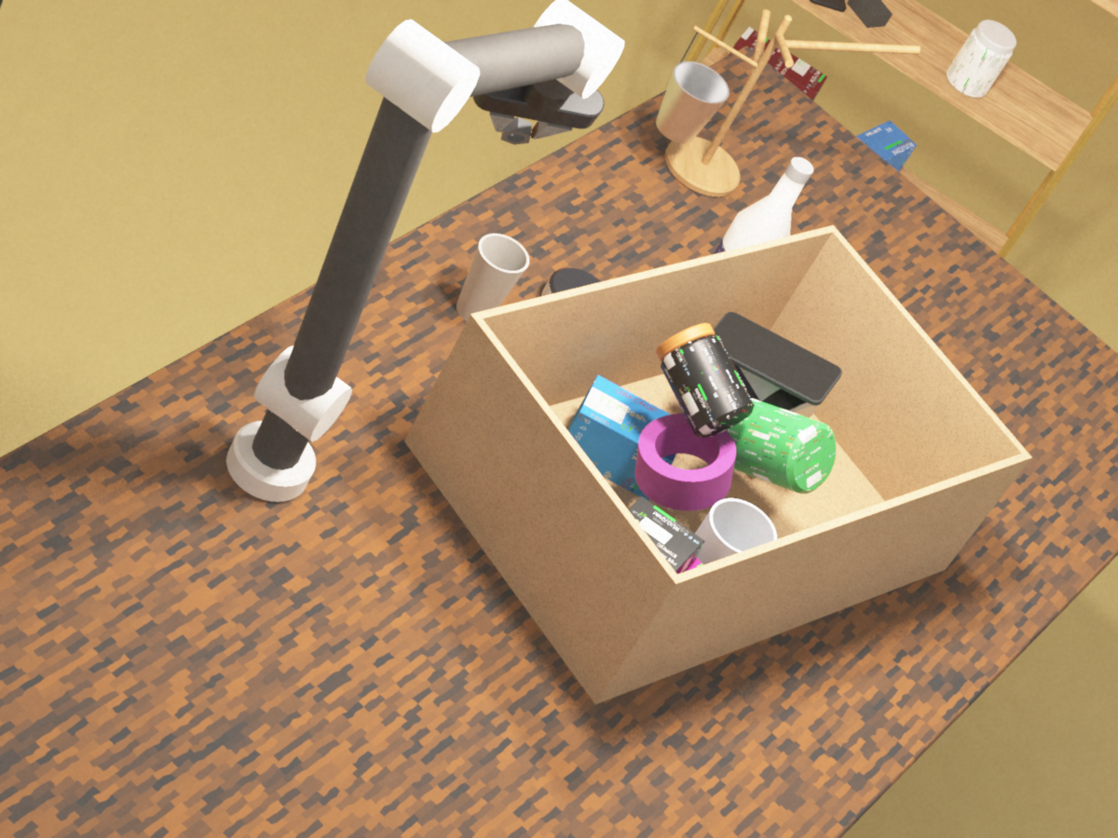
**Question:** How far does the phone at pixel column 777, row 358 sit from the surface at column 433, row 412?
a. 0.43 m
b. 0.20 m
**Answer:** a

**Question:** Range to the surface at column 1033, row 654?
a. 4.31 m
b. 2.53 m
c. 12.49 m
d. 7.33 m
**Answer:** a

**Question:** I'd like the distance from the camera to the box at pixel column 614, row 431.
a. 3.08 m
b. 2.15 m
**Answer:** a

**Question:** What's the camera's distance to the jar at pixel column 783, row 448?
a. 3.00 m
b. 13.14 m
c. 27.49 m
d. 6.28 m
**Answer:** a

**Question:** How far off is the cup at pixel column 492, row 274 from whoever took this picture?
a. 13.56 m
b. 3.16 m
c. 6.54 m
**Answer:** b

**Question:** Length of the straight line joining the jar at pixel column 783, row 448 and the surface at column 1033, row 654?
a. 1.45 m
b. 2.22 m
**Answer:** a

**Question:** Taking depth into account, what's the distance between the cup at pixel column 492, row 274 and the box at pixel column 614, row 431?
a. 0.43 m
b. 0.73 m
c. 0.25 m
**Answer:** c

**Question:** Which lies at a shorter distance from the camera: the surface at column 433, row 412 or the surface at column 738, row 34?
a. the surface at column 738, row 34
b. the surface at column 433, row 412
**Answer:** b

